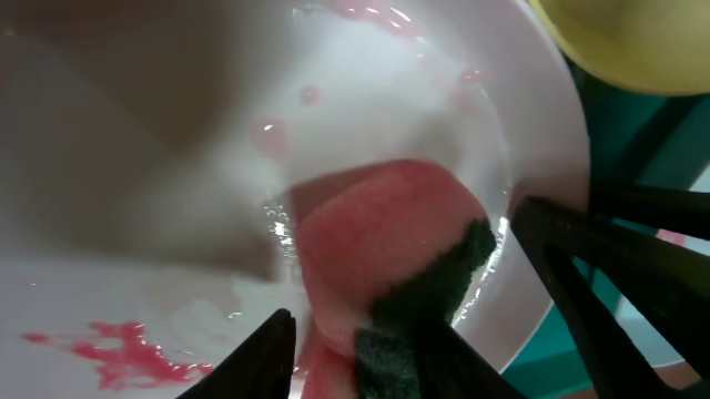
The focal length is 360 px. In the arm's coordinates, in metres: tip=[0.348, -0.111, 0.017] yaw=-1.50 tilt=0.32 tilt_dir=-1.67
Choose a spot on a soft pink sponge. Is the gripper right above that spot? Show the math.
Soft pink sponge: at (377, 244)
Where the gripper would land: (353, 328)
Offset right in the image ≈ 0.007 m
Offset up in the image ≈ 0.024 m
Image right, in the arm's axes = (cos(yaw), sin(yaw)) = (cos(-1.50), sin(-1.50)) = (0.071, -0.997)
Image up, in the arm's axes = (-sin(yaw), cos(yaw)) = (0.997, 0.071)
Move = offset right * image right + offset up * image up = 0.007 * (0.071, -0.997) + 0.024 * (0.997, 0.071) = (0.024, -0.005) m
Target = tip + move = (0.348, -0.111) + (0.024, -0.005) = (0.372, -0.116) m
Length of the move = sqrt(0.024^2 + (-0.005)^2) = 0.025 m
Lined up (within 0.02 m)? 0.025 >= 0.02, so no
